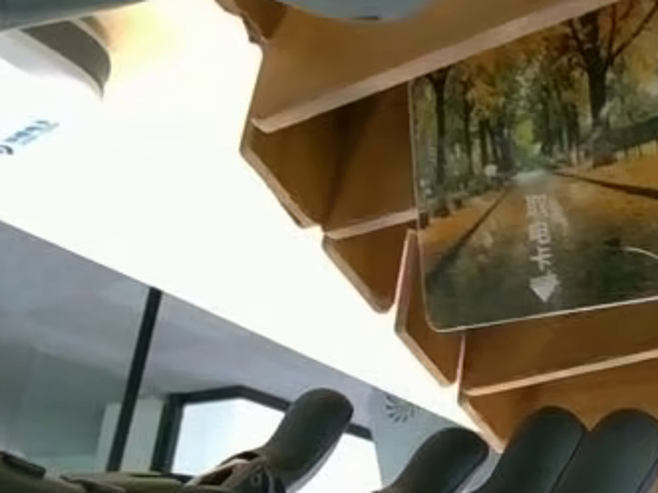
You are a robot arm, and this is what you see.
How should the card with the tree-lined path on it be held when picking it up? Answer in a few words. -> Gently by its edges, without bending.
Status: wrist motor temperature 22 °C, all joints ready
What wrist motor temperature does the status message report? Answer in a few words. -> 22 °C
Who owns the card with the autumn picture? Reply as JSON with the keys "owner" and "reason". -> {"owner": null, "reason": "The photo does not show who owns the card."}
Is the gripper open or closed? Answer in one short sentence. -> The dark fingers look open, with gaps between some of them.
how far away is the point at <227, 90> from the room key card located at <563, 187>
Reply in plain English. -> The actual distance between the room key card located at <563, 187> and the point at <227, 90> is close to 18.9 cm.
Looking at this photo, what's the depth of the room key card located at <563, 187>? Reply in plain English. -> The room key card located at <563, 187> has a depth from the camera of 12.7 cm.
